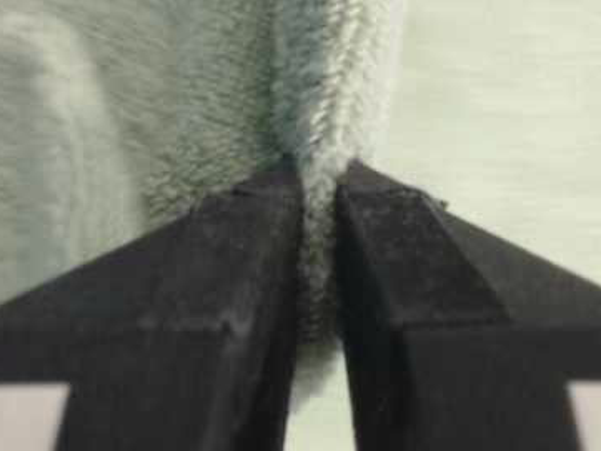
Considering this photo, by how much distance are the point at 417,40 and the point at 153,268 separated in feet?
0.464

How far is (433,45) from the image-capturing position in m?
0.238

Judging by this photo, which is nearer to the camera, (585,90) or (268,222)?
(268,222)

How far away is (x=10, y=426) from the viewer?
7.9 centimetres

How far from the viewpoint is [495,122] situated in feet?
0.786

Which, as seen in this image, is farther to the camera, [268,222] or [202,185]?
[202,185]

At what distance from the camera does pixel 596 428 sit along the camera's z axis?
86 mm

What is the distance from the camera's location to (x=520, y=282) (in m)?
0.107

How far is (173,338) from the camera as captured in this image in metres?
0.093

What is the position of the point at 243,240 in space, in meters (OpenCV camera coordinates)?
(-0.006, 0.002, 0.121)

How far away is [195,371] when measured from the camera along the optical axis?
0.296 ft

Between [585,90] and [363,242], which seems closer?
[363,242]

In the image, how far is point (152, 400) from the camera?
0.286 ft

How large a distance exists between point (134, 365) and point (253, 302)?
0.059 feet

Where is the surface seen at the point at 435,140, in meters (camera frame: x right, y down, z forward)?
(0.030, -0.019, 0.239)

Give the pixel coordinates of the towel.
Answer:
(345, 9)

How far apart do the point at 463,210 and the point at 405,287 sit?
135 mm

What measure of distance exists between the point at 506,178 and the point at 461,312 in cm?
14.4
